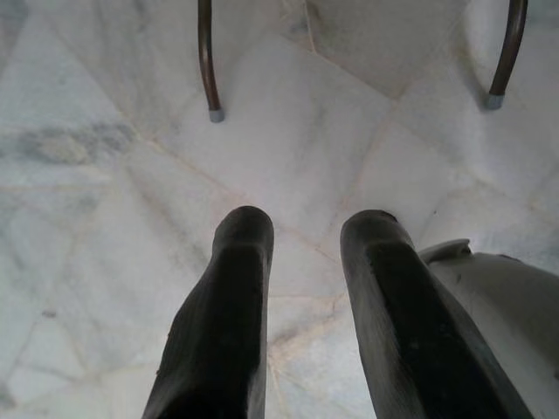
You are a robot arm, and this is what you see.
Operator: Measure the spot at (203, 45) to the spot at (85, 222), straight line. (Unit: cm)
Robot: 36.6 cm.
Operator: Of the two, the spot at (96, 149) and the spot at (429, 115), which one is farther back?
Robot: The spot at (96, 149).
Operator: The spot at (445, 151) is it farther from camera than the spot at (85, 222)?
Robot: No.
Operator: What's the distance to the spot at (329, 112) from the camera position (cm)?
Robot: 53.2 cm.
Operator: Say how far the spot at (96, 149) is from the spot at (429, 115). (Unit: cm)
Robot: 52.9 cm.
